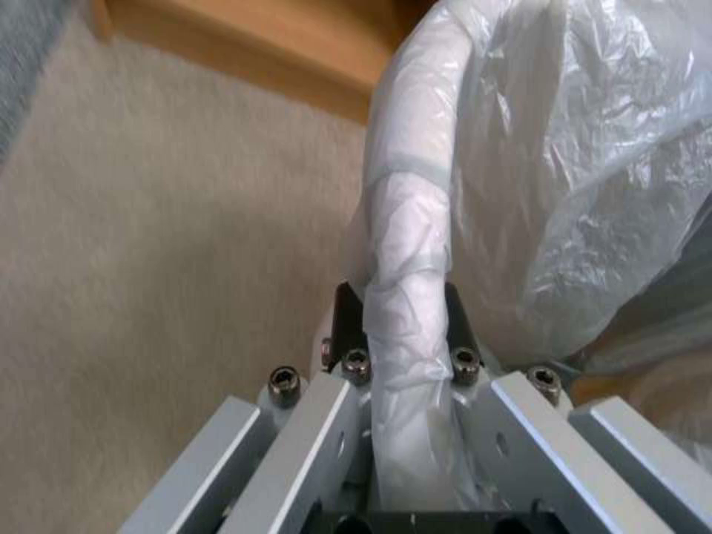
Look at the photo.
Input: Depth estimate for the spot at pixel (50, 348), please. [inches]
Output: 11.6 inches
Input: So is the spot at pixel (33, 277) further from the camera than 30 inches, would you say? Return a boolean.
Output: False
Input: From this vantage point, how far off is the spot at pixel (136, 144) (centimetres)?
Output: 37.9 centimetres
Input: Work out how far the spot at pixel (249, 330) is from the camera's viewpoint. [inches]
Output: 14.2 inches
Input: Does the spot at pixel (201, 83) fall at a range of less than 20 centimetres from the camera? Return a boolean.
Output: False
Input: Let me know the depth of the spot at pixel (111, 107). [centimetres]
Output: 38.2 centimetres
